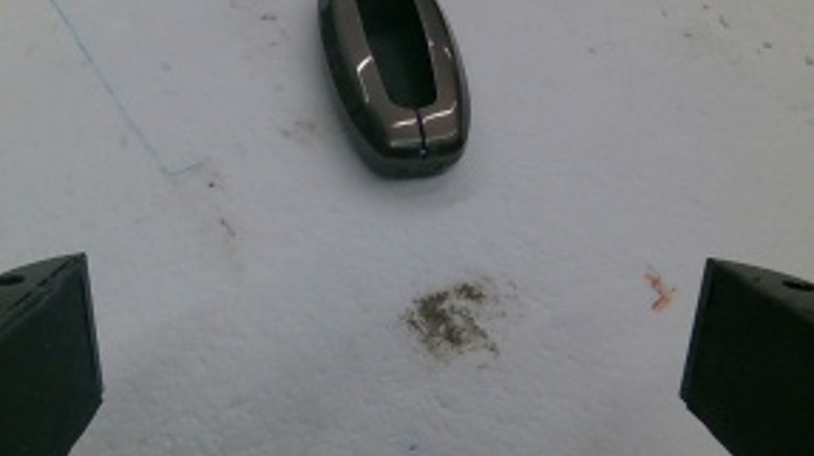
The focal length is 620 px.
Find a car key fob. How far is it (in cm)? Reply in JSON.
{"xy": [392, 60], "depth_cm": 18.3}
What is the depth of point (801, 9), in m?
0.23
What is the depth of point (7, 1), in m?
0.22
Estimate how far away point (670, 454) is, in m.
0.14
